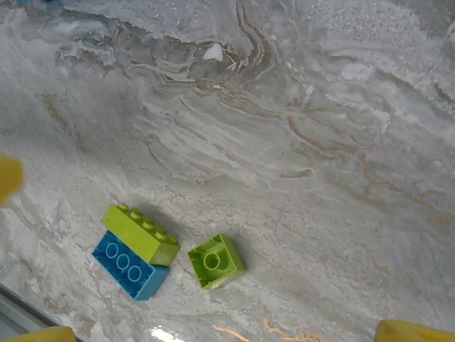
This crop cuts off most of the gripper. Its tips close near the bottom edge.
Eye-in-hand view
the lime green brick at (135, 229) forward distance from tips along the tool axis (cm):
17
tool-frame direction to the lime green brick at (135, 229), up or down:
down
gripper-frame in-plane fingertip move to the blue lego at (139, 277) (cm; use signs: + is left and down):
[7, 9]
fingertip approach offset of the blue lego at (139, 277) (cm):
16
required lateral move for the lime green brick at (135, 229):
left
